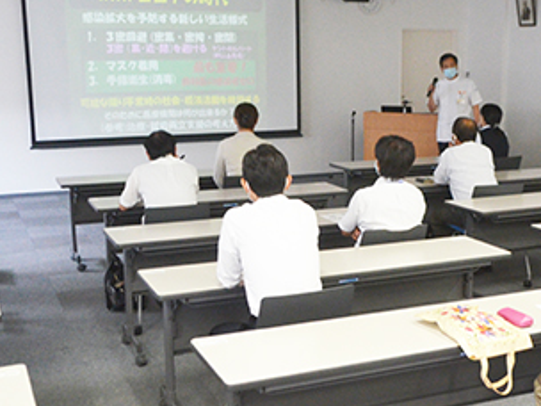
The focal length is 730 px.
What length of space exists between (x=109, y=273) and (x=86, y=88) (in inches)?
187

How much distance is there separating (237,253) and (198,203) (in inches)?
80.2

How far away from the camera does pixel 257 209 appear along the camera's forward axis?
3.04 meters

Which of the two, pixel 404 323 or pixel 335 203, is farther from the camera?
pixel 335 203

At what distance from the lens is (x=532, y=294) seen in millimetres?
3021

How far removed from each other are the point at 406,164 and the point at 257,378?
6.94 ft

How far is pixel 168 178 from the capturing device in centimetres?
513

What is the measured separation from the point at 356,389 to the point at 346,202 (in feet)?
13.7

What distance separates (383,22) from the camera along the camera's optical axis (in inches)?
420

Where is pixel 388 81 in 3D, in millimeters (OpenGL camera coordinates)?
(1784, 1835, -10817)

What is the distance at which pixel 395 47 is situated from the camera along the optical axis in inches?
424

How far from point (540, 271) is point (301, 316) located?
3.63m

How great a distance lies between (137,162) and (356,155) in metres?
3.15

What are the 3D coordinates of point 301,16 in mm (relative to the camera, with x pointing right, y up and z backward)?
(445, 2604, -10190)

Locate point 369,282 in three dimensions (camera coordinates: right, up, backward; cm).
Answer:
(51, -40, -368)

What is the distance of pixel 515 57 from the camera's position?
1033 cm

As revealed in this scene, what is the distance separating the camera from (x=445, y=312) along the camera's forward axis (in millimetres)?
2711

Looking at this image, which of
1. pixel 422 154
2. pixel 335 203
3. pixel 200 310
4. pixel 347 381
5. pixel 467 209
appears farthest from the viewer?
pixel 422 154

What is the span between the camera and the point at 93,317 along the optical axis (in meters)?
5.10

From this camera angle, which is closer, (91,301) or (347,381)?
(347,381)

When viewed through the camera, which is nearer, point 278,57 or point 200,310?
point 200,310

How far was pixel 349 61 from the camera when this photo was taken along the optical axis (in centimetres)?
1057

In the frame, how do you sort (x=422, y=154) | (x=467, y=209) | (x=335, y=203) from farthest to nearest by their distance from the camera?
1. (x=422, y=154)
2. (x=335, y=203)
3. (x=467, y=209)
